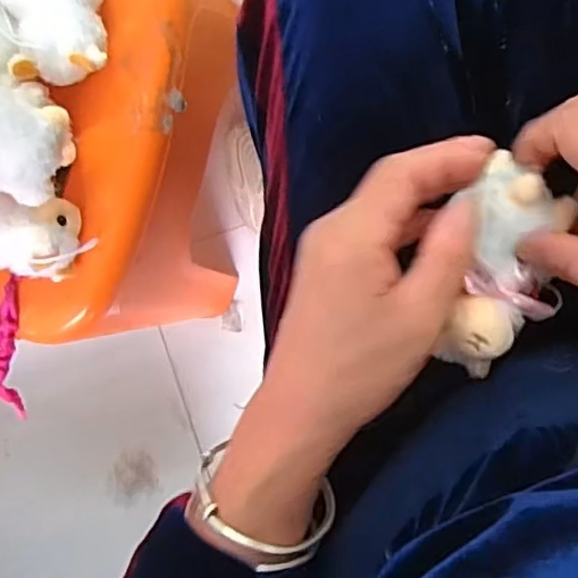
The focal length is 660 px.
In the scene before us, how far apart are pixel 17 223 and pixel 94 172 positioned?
71 millimetres

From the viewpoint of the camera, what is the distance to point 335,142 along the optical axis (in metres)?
0.351

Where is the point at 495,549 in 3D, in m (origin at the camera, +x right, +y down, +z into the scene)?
(0.083, 0.104, 0.271)

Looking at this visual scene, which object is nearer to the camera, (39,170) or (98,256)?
(39,170)

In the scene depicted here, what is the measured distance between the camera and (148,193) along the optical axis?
0.502m

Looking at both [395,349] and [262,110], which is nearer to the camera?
[395,349]

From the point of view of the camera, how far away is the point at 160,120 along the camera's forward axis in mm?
492

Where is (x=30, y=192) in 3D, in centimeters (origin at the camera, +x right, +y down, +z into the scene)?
(-16.8, -6.3, 43.6)

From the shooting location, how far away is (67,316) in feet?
1.773

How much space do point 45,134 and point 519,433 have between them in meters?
0.332

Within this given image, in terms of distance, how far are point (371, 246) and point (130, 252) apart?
0.288 meters

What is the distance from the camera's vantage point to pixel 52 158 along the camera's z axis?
1.425ft

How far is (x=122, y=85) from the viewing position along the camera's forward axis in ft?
1.608

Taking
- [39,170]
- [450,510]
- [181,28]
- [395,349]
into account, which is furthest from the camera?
[181,28]

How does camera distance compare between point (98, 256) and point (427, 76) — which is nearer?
point (427, 76)

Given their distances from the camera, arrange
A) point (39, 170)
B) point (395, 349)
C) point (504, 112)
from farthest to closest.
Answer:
point (39, 170) > point (504, 112) > point (395, 349)

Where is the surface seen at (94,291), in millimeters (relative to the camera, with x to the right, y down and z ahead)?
(-147, 1, 516)

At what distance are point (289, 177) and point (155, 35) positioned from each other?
186mm

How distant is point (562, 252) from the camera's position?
0.979ft

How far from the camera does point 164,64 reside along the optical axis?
47.8 cm

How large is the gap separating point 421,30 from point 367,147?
69mm

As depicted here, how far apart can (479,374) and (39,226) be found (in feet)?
1.005

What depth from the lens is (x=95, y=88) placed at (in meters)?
0.491
